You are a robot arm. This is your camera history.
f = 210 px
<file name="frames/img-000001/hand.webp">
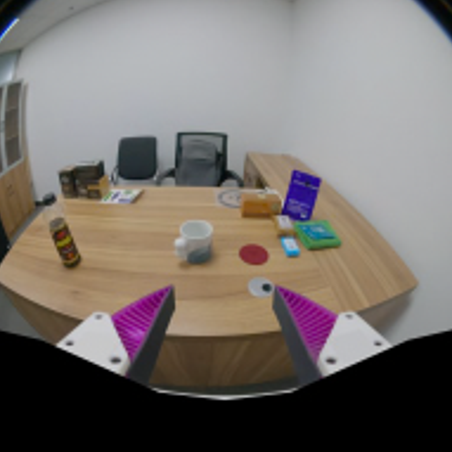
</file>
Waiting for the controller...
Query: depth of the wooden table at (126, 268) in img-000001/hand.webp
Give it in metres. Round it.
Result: 0.53
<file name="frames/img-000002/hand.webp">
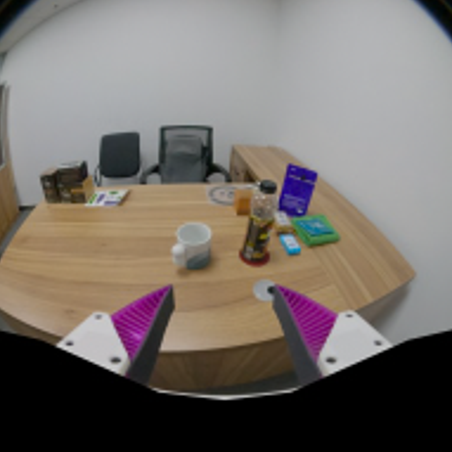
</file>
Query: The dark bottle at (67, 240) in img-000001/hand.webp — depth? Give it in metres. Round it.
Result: 0.45
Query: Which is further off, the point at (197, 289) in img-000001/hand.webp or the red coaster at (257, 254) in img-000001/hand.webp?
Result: red coaster at (257, 254) in img-000001/hand.webp
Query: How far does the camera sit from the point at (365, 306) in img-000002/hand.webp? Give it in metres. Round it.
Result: 0.46
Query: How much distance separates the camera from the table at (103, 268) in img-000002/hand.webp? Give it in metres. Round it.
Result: 0.49
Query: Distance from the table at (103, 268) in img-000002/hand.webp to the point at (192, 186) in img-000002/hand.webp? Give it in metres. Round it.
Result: 0.57
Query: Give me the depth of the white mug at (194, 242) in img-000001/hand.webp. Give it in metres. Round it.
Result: 0.53
